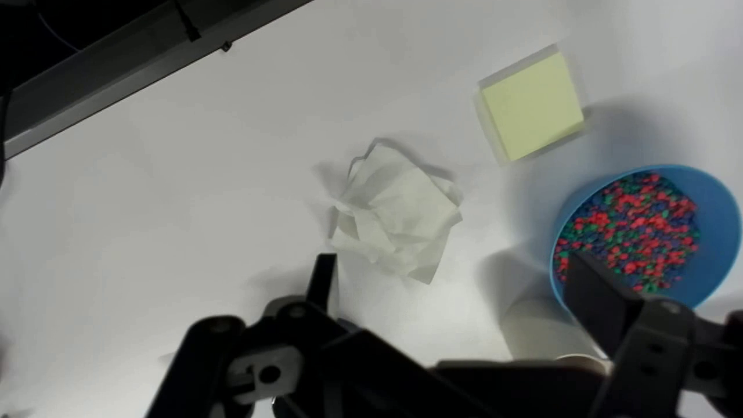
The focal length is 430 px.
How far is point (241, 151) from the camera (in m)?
0.436
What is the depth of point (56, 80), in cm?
69.6
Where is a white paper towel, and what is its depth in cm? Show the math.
Pixel: (398, 202)
Endpoints: (346, 189), (446, 238)
Apparent size = √((446 − 346)² + (238 − 189)²) = 111 px
Physical size ≈ 12.3 cm
Distance = focal length × physical size / apparent size = 430 × 12.3 / 111 = 47.6 cm
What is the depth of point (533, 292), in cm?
50.4
